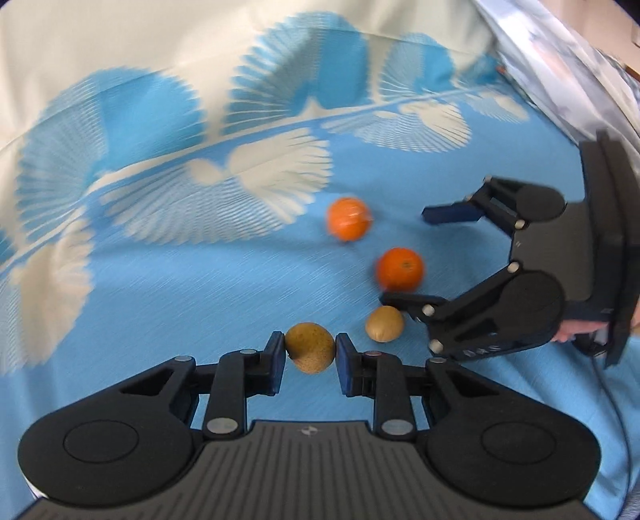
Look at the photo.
point (527, 142) vs point (473, 363) nearer camera: Point (473, 363).
the brown kiwi at pixel (310, 347) observed depth: 5.2 inches.
point (379, 59) depth value: 15.2 inches.
